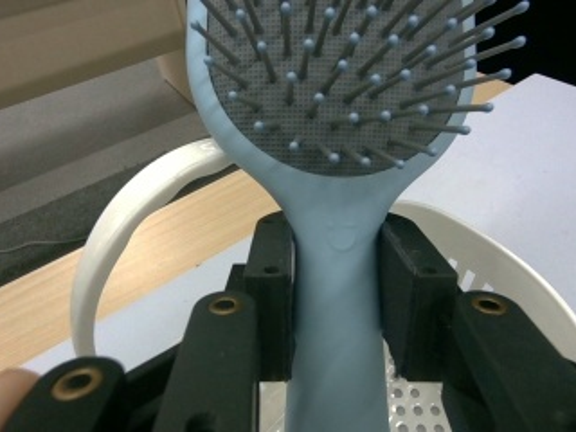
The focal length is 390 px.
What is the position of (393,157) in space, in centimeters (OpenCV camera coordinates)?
(2.3, -1.3, 8.4)

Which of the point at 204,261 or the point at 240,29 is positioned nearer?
the point at 240,29

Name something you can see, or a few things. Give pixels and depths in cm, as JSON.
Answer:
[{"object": "hairbrush", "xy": [333, 270], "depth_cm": 9.0}]

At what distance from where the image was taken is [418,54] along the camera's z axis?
0.076 m

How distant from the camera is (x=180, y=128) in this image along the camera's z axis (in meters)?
1.721

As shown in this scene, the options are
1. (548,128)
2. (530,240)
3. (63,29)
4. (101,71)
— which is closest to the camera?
(530,240)

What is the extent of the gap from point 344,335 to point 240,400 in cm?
4.4

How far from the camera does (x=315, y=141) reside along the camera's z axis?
0.275 ft

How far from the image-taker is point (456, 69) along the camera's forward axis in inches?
2.98

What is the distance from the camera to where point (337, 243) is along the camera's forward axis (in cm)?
9.0

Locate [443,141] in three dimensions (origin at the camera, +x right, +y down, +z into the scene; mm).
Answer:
(34, -16, 83)

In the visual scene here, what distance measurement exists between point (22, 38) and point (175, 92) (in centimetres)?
78.9

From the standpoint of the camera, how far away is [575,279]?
241 millimetres

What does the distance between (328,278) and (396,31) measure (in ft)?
0.178

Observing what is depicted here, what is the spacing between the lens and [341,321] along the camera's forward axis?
9.0 centimetres

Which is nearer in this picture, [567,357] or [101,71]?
[567,357]

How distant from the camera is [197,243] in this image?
32.2cm

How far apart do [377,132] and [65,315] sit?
286mm
